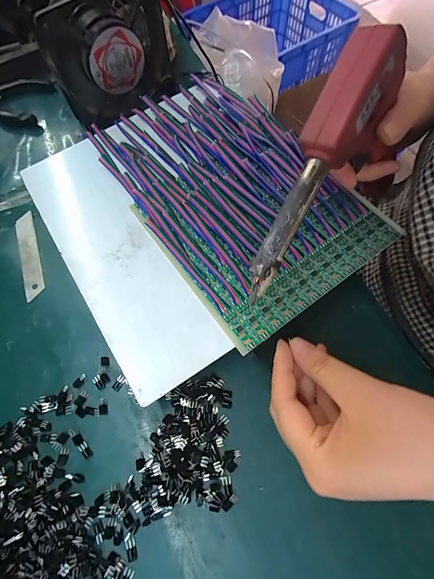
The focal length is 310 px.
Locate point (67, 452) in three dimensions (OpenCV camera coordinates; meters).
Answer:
(-0.112, 0.122, 0.228)

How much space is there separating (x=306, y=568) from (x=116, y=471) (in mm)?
139

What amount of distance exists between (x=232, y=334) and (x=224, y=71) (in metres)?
0.605

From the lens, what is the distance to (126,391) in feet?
0.805

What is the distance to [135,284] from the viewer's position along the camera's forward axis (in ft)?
0.800

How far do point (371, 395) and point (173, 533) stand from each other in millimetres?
160

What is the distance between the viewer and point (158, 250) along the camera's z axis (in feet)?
0.835

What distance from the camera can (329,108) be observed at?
18.5cm

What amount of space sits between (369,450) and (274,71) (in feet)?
2.643

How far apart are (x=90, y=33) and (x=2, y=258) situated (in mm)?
233

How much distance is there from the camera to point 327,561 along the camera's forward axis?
201mm

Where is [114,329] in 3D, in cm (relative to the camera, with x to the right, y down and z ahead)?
(-7.7, 3.0, 23.0)

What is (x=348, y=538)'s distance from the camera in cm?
20.4

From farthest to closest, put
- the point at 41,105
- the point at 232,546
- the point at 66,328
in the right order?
the point at 41,105 → the point at 66,328 → the point at 232,546

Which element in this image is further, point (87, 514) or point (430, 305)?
point (430, 305)

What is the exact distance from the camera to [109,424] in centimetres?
23.7

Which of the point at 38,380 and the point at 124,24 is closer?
the point at 38,380

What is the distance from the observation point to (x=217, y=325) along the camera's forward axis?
0.229 meters

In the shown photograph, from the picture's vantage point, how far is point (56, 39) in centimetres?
27.9

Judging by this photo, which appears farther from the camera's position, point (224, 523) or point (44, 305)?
point (44, 305)

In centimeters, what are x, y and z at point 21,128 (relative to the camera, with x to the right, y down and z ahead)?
(-23.4, -19.2, 35.8)

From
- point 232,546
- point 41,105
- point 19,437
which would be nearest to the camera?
point 232,546

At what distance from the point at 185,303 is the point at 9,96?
37.5cm
